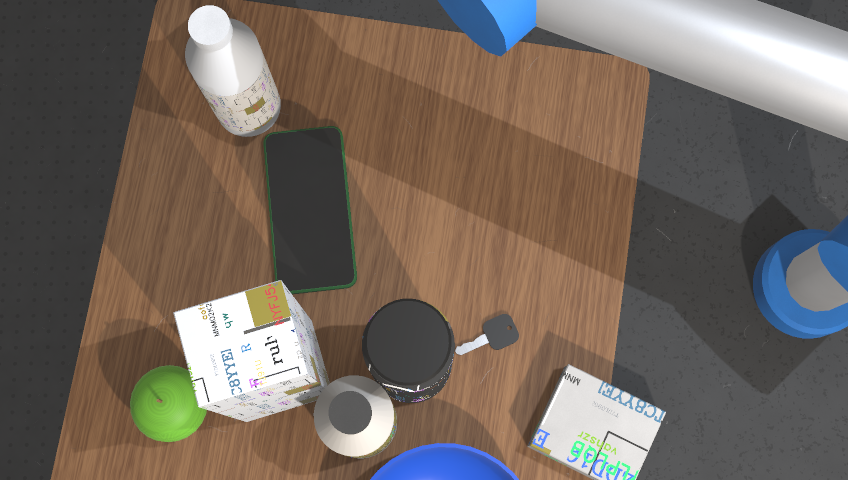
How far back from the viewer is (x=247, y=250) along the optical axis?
0.975m

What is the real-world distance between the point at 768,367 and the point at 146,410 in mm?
503

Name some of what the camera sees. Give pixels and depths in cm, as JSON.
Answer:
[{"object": "bottle", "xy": [231, 72], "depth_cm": 86.1}, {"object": "box", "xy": [596, 427], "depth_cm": 91.3}]

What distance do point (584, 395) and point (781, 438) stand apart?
170 mm

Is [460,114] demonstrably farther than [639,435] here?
Yes

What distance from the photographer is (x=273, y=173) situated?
98.0 cm

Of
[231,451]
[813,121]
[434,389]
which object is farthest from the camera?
[231,451]

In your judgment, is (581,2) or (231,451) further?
(231,451)

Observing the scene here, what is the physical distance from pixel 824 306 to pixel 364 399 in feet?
1.214

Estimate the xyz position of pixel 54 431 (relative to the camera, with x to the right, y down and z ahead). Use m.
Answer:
(-0.529, 0.274, 1.655)

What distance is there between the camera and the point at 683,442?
94.1 centimetres

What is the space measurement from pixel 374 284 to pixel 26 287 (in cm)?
90.9

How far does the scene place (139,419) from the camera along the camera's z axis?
90.0 cm

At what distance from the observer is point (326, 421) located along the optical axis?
83.5 cm

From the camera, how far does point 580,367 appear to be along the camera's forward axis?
3.127 ft

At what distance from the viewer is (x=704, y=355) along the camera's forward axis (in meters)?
0.955

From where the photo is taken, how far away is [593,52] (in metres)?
1.009

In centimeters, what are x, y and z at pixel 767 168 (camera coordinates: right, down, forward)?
(29.3, -6.1, 98.7)
